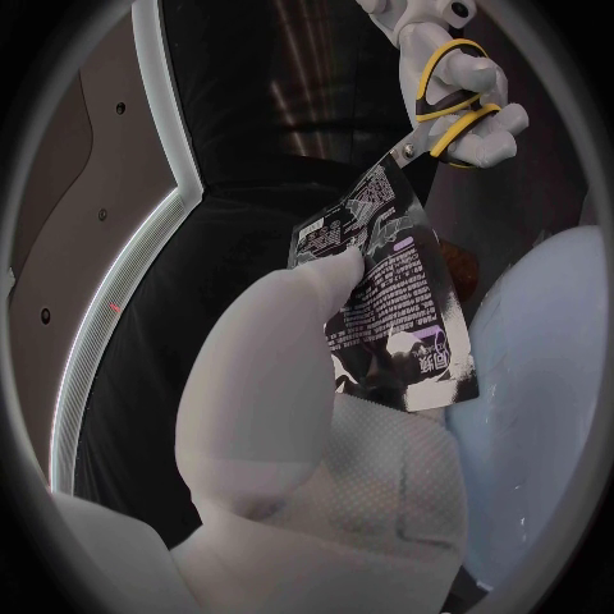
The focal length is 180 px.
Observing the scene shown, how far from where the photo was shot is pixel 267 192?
1.104m

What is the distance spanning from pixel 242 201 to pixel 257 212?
210mm

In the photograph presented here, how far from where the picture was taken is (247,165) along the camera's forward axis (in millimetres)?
1018

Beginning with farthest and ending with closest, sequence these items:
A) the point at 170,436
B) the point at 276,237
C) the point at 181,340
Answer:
the point at 276,237 > the point at 181,340 > the point at 170,436

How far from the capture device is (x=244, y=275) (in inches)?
32.52

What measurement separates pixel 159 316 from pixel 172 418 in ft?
1.536

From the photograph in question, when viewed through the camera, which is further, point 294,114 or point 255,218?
point 255,218

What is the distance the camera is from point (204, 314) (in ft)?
2.432

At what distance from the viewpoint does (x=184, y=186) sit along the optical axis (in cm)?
100.9

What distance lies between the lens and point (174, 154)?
0.823 metres

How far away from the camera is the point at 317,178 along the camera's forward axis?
1.016 m

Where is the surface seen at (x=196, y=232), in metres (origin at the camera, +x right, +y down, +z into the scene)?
(-0.785, -0.422, 1.030)

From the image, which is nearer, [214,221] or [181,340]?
[181,340]

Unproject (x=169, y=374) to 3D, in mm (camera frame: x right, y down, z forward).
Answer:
(-624, 241, 613)

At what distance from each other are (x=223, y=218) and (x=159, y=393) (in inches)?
37.33

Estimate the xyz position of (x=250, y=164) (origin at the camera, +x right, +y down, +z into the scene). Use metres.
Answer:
(-0.403, -0.791, 1.011)

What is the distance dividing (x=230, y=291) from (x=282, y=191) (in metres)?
0.681

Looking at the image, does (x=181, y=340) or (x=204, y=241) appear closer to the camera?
(x=181, y=340)

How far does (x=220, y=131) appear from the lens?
0.833 m

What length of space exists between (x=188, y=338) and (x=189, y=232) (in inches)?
28.09

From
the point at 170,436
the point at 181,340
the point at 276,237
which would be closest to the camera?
the point at 170,436

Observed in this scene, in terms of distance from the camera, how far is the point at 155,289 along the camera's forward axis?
829mm

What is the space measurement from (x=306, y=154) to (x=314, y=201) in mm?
250
